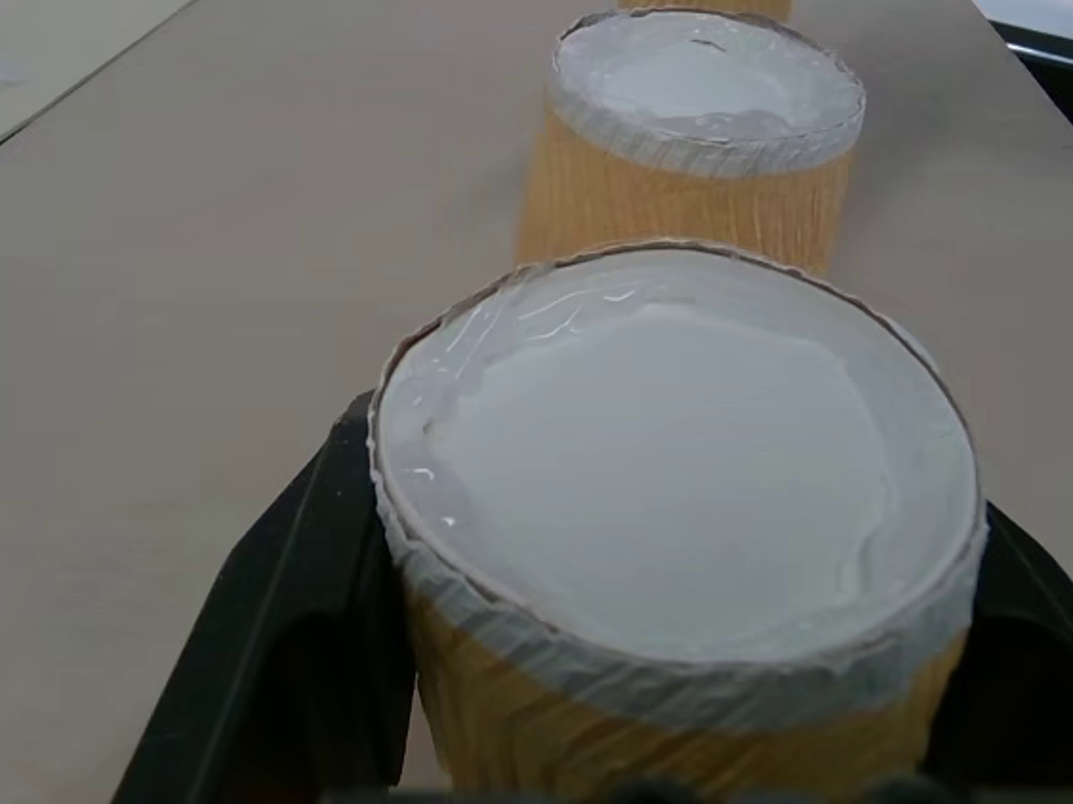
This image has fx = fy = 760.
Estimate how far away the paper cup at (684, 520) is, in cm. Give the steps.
Real size ≈ 5.0 cm
Opposite edges: (384, 520), (984, 520)
Apparent size = 984 - 384 = 600 px
Distance from the camera = focal length · real size / apparent size = 760 · 5.0 / 600 = 6.3 cm
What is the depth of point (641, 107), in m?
0.106
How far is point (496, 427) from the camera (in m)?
0.067
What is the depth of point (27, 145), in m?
0.242
